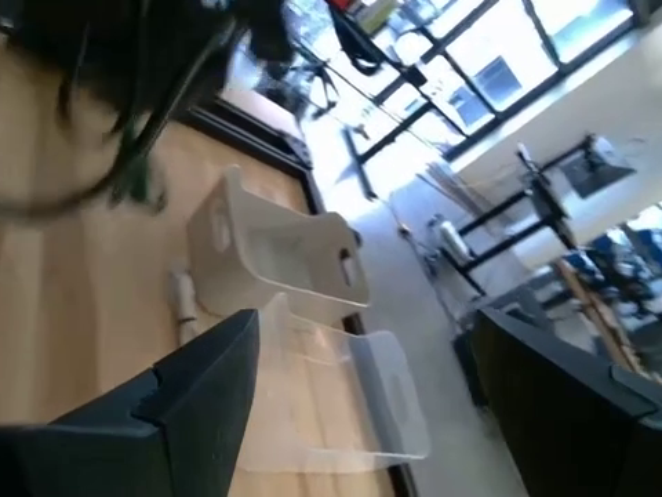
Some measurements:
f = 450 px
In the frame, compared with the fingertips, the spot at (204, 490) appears lower.
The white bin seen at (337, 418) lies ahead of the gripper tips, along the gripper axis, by 30 centimeters.
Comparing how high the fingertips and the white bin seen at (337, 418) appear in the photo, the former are higher.
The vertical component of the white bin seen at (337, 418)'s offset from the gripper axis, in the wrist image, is 29 centimeters down.
